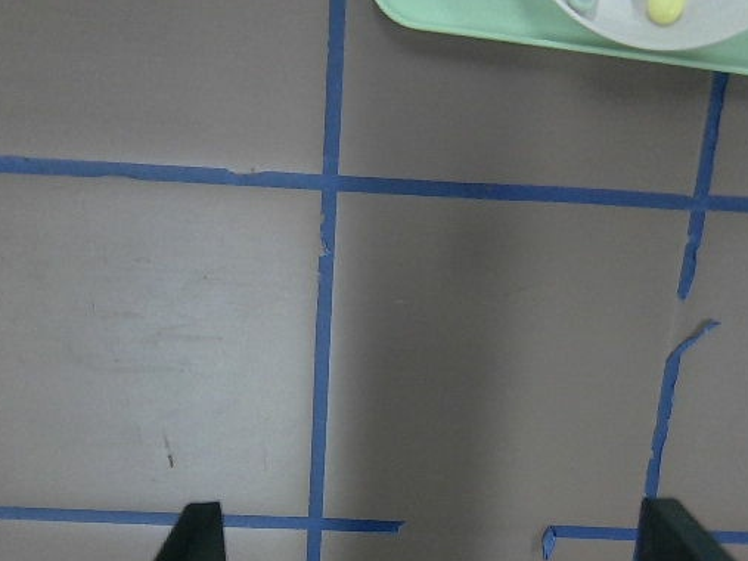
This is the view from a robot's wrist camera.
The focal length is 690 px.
How close are the fingertips to the plate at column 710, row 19, distance-wise? [cm] Digits only. -> 38.9
